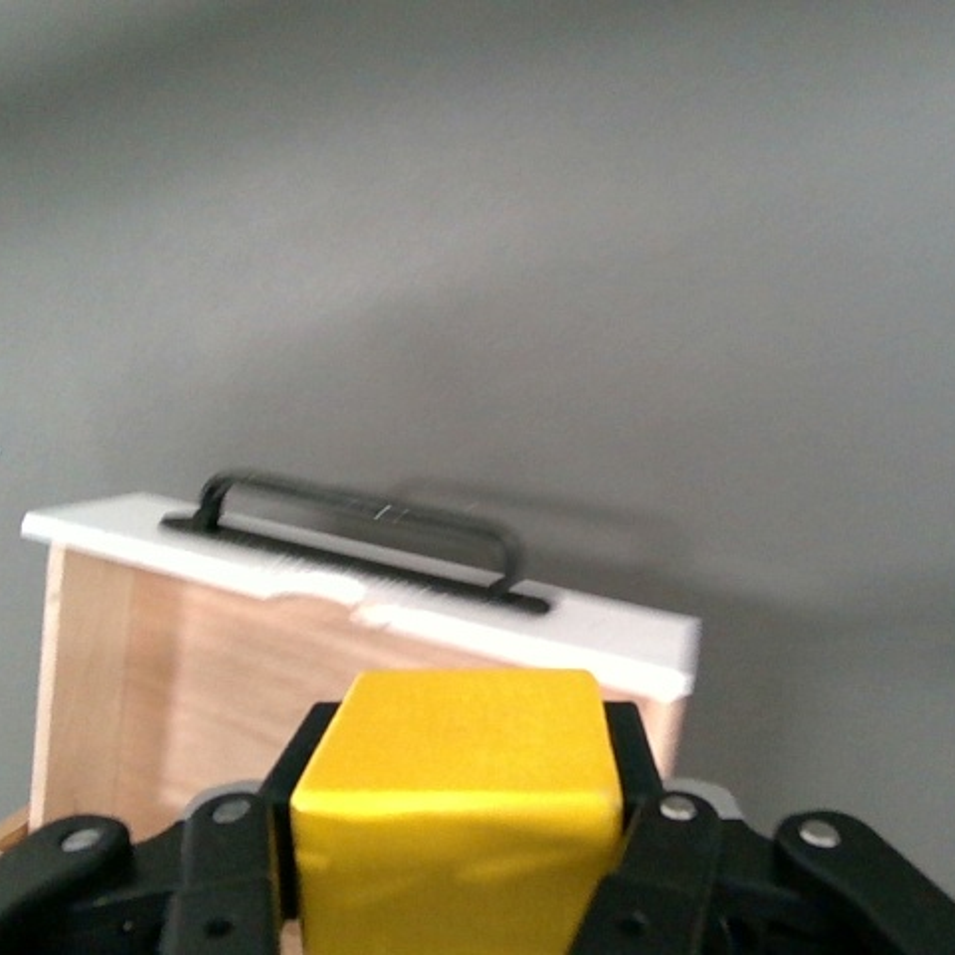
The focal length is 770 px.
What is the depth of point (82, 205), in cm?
53.5
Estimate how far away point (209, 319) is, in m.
0.519
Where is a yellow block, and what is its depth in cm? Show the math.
Position in the image: (456, 800)
Opposite edges: (293, 811), (621, 811)
Size in pixels = 621 - 293 = 328 px
Real size ~ 4.7 cm
Depth = focal length * real size / size in pixels = 770 * 4.7 / 328 = 11.0 cm
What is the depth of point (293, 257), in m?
0.496
